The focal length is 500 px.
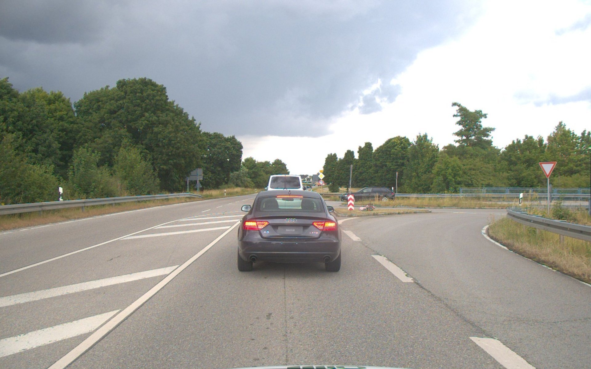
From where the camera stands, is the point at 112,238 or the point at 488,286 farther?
the point at 112,238

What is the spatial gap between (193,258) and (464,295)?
18.3ft

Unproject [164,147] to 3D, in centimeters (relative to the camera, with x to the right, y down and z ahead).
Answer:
(-1375, -329, 5017)

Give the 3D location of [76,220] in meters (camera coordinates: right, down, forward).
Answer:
(-9.36, 1.53, 20.80)

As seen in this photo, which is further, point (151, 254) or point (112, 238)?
point (112, 238)

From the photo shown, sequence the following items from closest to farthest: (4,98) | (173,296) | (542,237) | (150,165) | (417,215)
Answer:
1. (173,296)
2. (542,237)
3. (417,215)
4. (4,98)
5. (150,165)

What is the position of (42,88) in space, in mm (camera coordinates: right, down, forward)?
(-28089, -9713, 54247)

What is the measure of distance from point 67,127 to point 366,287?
51328mm

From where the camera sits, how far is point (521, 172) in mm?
61198

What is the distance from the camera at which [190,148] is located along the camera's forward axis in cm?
5084

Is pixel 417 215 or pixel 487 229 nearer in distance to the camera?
pixel 487 229

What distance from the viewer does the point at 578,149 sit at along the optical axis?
61.8 metres

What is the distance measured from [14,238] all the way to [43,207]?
617cm

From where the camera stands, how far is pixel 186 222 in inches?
785

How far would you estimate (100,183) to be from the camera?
29523mm

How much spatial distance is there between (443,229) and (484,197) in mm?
31022

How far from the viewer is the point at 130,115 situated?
4991 centimetres

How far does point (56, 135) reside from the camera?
146ft

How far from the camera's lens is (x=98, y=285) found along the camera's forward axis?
24.4 feet

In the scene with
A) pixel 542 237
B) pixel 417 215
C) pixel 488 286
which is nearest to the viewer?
pixel 488 286

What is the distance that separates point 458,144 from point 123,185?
122ft

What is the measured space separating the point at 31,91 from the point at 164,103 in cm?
1553

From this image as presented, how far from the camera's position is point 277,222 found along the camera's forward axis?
781 cm
